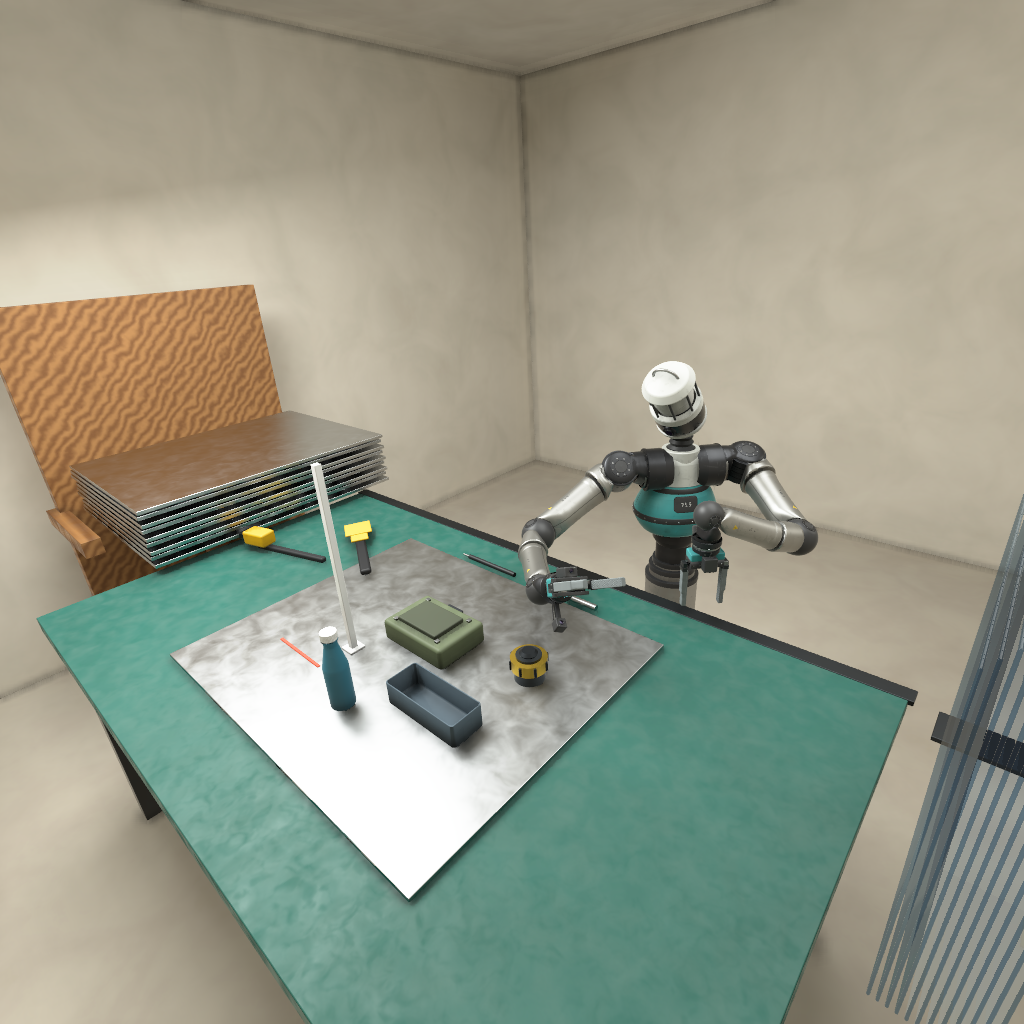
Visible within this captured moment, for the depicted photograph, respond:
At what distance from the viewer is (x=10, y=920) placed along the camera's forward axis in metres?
1.605

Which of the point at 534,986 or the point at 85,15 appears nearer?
the point at 534,986

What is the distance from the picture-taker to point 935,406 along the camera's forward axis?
2838 millimetres

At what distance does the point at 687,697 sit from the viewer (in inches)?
46.77

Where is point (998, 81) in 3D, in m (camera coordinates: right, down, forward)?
(1.930, -1.708, 2.331)

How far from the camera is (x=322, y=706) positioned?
120.9 centimetres

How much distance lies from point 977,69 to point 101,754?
14.070 ft

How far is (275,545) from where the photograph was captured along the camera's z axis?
1.878 meters

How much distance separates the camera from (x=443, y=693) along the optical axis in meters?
1.200

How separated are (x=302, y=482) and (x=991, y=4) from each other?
3199 millimetres

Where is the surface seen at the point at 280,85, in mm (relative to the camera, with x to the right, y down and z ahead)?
(-1055, -1943, 2677)

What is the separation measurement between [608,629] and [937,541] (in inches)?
100.97

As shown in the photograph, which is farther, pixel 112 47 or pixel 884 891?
pixel 112 47

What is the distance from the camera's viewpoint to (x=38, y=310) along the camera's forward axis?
2.061 metres

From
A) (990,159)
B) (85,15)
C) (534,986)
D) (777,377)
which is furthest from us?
(777,377)

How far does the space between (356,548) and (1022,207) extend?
9.745 feet

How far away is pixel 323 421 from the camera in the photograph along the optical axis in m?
2.480

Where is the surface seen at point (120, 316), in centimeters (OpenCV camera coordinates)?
(-149.5, -74.7, 224.4)

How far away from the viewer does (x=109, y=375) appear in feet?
7.424

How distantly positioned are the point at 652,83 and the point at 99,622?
359.7cm

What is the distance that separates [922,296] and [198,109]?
330.3 centimetres

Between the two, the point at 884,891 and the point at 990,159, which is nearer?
the point at 884,891

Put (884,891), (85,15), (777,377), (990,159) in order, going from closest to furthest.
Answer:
1. (884,891)
2. (85,15)
3. (990,159)
4. (777,377)
